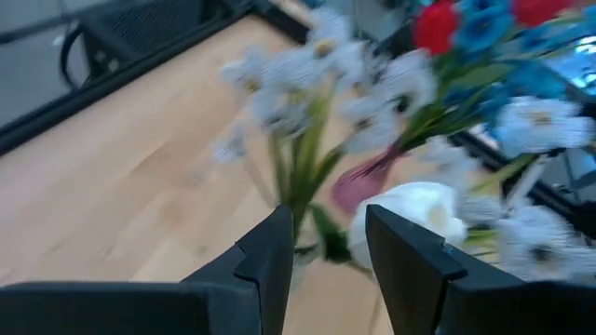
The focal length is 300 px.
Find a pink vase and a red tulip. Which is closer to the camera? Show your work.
Pink vase: at (358, 185), depth ~ 47.6 cm
Red tulip: at (438, 21), depth ~ 26.0 cm
Depths: 26.0 < 47.6
Closer: red tulip
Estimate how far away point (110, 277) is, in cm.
32.7
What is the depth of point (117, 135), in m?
0.42
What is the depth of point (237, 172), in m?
0.47
